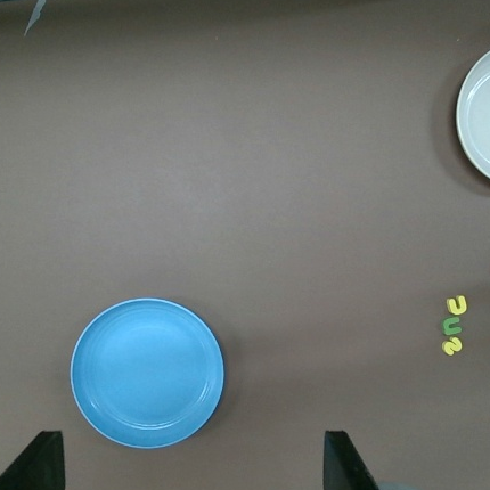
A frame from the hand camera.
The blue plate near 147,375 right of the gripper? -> no
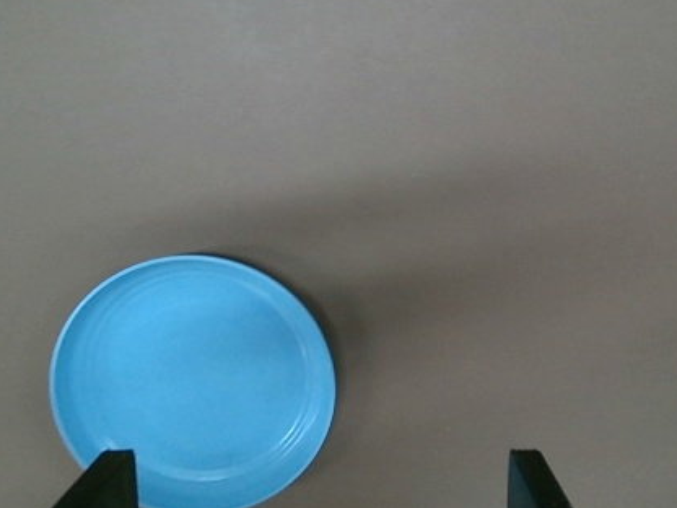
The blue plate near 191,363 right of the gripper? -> no
